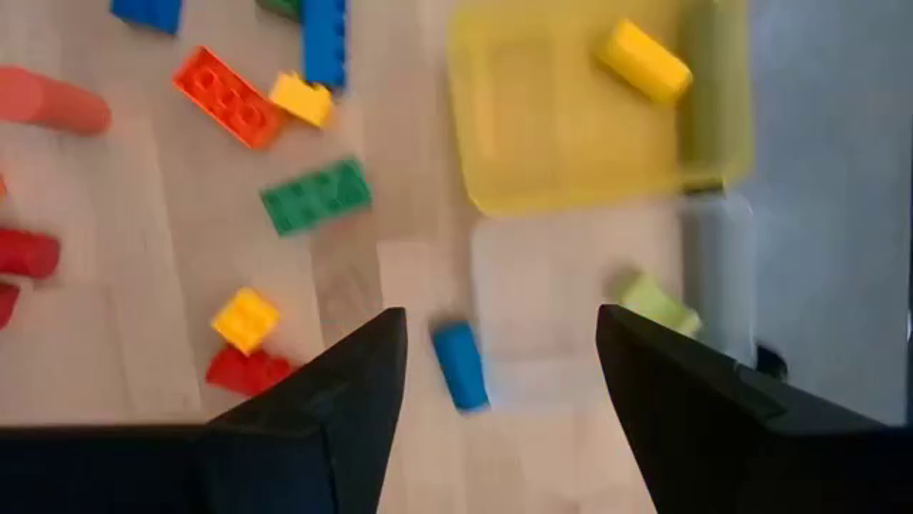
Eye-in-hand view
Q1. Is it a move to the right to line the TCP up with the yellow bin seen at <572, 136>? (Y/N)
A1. Y

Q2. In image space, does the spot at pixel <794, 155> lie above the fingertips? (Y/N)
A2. Y.

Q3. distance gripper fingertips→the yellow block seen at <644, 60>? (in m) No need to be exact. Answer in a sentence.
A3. The distance from the fingertips to the yellow block seen at <644, 60> is 0.28 meters.

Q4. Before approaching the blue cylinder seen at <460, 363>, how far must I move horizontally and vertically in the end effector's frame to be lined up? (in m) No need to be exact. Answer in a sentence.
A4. The alignment correction needed for the blue cylinder seen at <460, 363> in gripper coordinates is 0.01 meters to the left and 0.13 meters down.

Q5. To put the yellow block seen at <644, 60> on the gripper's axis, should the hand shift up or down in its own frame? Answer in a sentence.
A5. In the tool frame, the vertical direction toward the yellow block seen at <644, 60> is up.

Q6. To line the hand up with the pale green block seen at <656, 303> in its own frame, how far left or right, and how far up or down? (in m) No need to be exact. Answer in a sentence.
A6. The in-plane displacement from the gripper axis to the pale green block seen at <656, 303> amounts to 0.14 meters to the right and 0.10 meters down.

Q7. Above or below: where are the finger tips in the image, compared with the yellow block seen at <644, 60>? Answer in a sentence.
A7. In the image, the finger tips are below the yellow block seen at <644, 60>.

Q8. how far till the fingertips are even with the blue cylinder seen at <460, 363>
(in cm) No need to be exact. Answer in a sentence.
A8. To be level with the blue cylinder seen at <460, 363>, the gripper must still advance 19 centimeters.

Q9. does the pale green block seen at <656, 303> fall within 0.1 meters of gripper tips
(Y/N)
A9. N

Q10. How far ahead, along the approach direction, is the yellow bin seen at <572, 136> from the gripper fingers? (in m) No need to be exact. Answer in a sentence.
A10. The gripper's remaining advance to be level with the yellow bin seen at <572, 136> is 0.26 meters.

